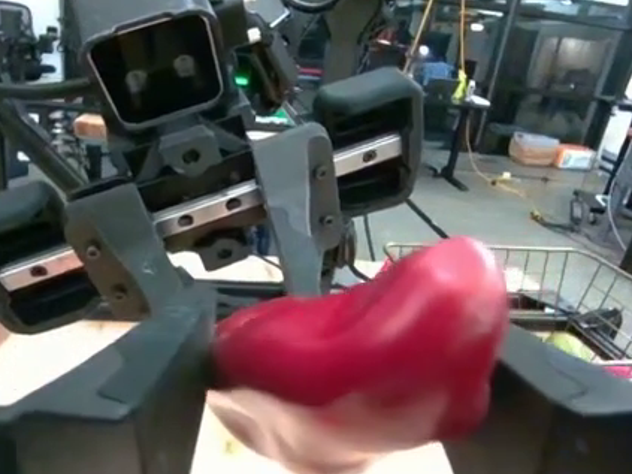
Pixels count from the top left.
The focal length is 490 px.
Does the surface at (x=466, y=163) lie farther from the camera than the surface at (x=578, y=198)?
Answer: Yep.
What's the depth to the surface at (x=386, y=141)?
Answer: The camera is 0.20 meters from the surface at (x=386, y=141).
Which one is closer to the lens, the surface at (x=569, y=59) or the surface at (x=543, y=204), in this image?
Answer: The surface at (x=543, y=204) is nearer.
